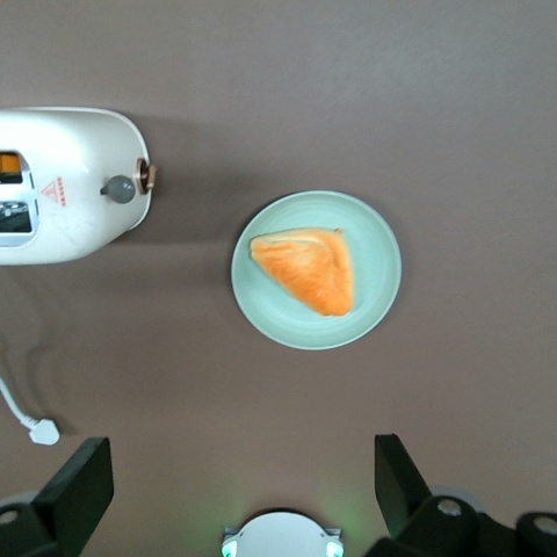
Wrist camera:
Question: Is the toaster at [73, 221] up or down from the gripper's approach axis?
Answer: Up.

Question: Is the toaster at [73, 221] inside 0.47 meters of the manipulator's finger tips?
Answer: Yes.

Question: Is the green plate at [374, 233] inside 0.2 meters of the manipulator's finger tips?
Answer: No.

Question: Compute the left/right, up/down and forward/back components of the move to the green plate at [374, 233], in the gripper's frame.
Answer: Right 0.124 meters / up 0.059 meters / forward 0.384 meters.

